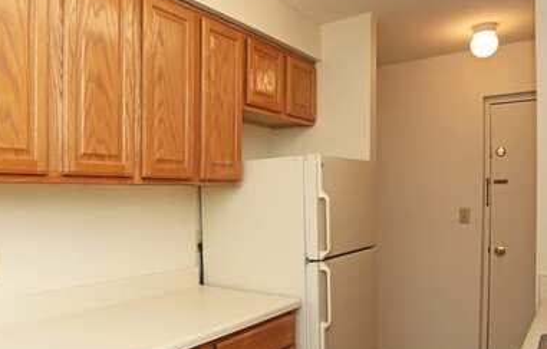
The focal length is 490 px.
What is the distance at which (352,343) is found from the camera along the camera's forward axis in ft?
8.25

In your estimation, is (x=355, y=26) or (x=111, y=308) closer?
(x=111, y=308)

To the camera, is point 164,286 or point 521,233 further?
point 521,233

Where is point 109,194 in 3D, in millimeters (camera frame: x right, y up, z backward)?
(-739, -90, -2120)

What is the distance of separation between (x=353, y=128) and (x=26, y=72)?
201 cm

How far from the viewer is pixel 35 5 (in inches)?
59.7

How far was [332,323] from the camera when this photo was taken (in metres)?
2.33

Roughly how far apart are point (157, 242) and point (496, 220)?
2545mm

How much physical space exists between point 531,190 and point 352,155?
1.44m

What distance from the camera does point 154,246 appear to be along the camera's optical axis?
233 centimetres

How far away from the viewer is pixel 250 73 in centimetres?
257

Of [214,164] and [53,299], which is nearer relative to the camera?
[53,299]

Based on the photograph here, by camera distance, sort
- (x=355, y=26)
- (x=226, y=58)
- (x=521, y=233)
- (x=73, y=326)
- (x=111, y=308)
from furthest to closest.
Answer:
(x=521, y=233)
(x=355, y=26)
(x=226, y=58)
(x=111, y=308)
(x=73, y=326)

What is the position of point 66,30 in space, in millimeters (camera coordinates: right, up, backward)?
(-705, 489, -1615)

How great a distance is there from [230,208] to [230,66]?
70cm

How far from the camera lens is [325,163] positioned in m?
2.29

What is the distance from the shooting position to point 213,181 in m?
2.25

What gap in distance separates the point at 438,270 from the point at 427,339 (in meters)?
0.54

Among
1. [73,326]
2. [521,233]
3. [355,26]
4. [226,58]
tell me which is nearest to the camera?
[73,326]

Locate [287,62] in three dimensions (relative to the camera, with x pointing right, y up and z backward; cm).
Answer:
(7, 64, -289)

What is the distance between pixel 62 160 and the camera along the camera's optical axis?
1.58m

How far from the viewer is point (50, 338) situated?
5.04ft

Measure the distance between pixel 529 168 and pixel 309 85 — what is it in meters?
1.69
